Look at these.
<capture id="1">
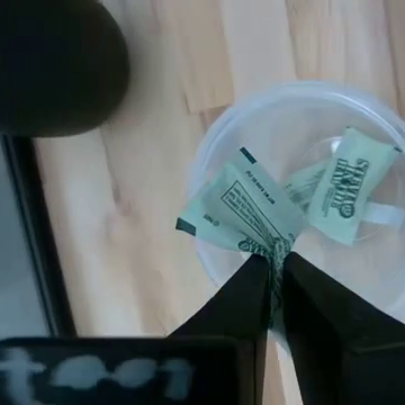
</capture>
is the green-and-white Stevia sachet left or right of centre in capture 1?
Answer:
right
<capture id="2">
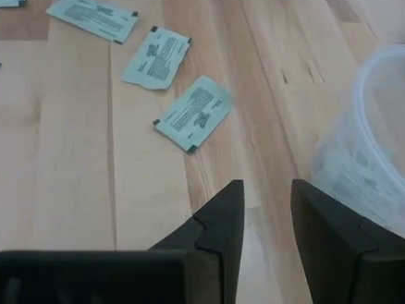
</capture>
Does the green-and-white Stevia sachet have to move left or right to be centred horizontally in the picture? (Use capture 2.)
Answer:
right
